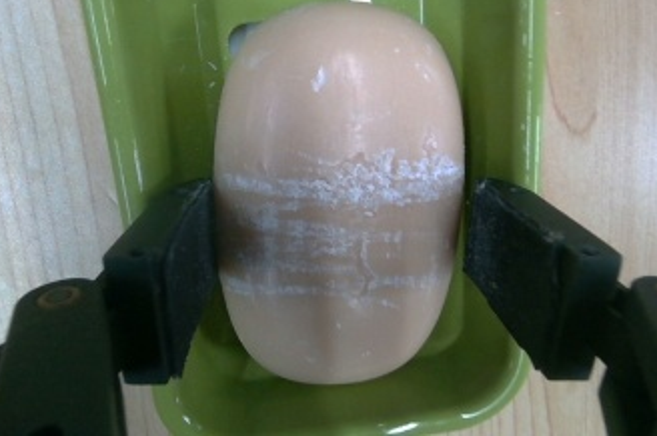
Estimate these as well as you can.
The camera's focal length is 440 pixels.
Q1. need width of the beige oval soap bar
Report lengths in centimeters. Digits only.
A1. 4.6

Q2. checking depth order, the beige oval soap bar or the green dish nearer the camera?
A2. beige oval soap bar

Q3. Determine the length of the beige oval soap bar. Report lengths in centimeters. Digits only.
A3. 7.3

